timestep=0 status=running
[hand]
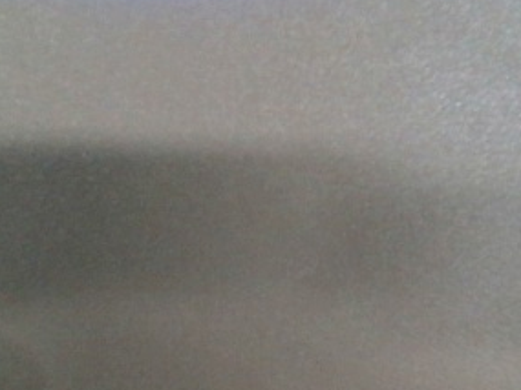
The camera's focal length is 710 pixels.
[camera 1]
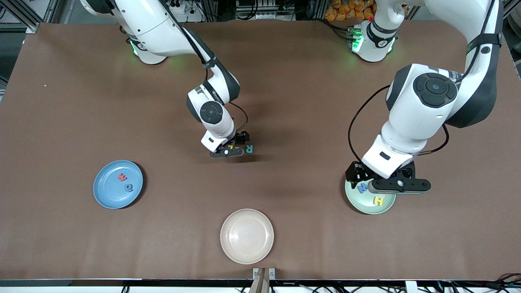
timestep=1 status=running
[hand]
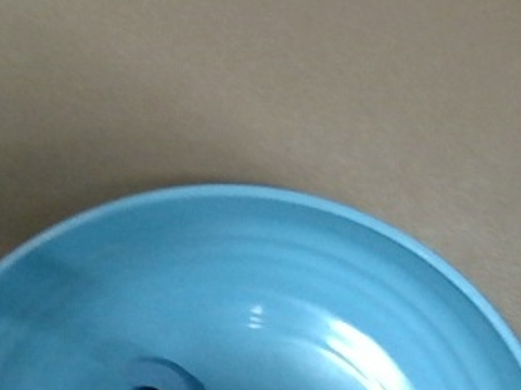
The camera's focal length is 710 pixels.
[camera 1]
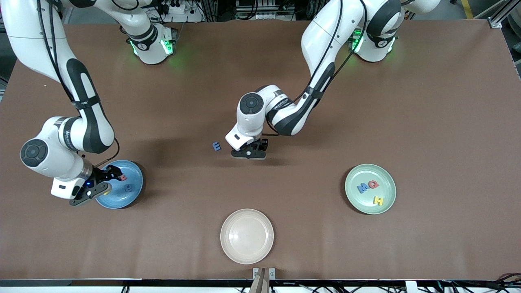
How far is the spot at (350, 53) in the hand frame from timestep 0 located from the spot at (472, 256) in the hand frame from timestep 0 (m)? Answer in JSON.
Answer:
{"answer_m": 0.043}
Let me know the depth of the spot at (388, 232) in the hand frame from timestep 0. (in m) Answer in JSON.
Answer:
{"answer_m": 0.131}
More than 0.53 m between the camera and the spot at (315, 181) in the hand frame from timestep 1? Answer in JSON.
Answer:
{"answer": false}
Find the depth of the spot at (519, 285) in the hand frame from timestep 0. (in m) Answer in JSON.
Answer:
{"answer_m": 0.129}
